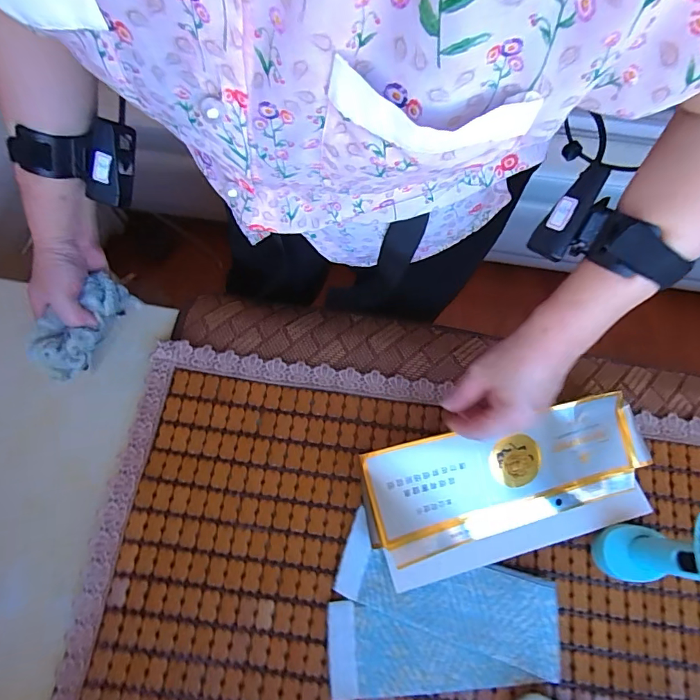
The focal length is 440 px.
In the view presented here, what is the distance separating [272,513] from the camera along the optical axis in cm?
46.1

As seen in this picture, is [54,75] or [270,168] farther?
[54,75]

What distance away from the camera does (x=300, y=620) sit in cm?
42.6

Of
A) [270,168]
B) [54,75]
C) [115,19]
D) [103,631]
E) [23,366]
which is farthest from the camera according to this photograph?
[23,366]

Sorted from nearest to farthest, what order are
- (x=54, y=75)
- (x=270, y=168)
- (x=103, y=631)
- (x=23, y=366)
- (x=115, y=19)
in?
(x=115, y=19) → (x=270, y=168) → (x=54, y=75) → (x=103, y=631) → (x=23, y=366)

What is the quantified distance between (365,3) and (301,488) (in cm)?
41.1

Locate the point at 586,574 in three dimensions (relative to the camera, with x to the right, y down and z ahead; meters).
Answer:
(0.240, 0.228, 0.434)

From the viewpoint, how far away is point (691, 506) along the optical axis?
45.6cm

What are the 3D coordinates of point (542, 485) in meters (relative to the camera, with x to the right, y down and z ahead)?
(0.197, 0.139, 0.442)

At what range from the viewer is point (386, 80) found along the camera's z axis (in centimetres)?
19.4

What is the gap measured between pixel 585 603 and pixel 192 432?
444 mm

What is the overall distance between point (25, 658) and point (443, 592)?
16.09 inches

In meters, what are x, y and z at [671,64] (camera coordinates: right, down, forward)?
(0.129, -0.114, 0.177)

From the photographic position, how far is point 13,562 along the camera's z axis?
17.65 inches

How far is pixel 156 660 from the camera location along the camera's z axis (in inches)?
16.32

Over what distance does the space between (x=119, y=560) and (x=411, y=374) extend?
0.359 meters

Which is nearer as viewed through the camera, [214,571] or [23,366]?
[214,571]

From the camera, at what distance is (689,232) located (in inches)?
10.85

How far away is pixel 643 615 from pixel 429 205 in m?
0.448

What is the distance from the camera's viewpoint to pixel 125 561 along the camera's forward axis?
44.1 centimetres

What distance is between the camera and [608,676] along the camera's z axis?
403 millimetres

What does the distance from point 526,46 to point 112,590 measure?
0.529 m

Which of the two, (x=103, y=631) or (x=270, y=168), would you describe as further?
(x=103, y=631)
